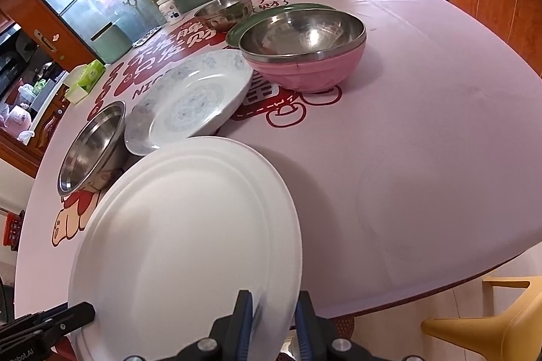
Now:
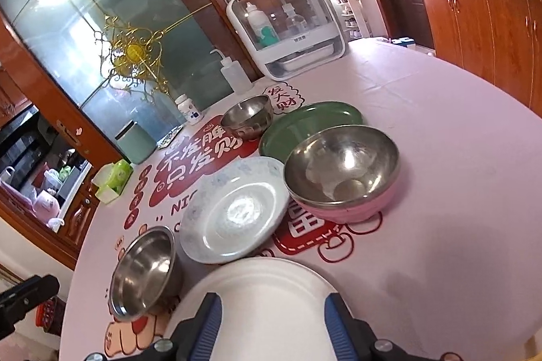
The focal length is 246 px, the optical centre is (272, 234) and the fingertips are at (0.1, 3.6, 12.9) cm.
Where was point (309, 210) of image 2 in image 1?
[259, 67]
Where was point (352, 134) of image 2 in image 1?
[321, 16]
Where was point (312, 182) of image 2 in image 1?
[269, 48]
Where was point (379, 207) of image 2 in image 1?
[336, 77]
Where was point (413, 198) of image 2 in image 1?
[379, 84]
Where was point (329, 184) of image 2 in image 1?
[287, 55]
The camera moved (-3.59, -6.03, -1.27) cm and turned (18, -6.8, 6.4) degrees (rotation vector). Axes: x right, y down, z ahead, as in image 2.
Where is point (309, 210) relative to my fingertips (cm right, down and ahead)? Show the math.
Same point in image 1: (259, 67)
Lens distortion: too large to triangulate
Estimated depth ≈ 22.8 cm
Right of the camera = (x - centre x) * depth / focal length = (309 - 272) * 22.8 / 246 = 3.4 cm
Down from the camera = (y - centre y) * depth / focal length = (210 - 234) * 22.8 / 246 = -2.2 cm
Offset = (right, down, depth) - fingertips = (3.4, -2.2, 22.8) - (0.1, 3.6, 12.9) = (3.3, -5.8, 9.9) cm
Between the fingers? no
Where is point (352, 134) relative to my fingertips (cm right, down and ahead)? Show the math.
Same point in image 1: (321, 16)
Lens distortion: too large to triangulate
Estimated depth ≈ 25.0 cm
Right of the camera ≈ 9.0 cm
Down from the camera ≈ -11.2 cm
Offset = (right, down, depth) - fingertips = (9.0, -11.2, 25.0) - (0.1, 3.6, 12.9) = (8.9, -14.8, 12.1) cm
Between the fingers? no
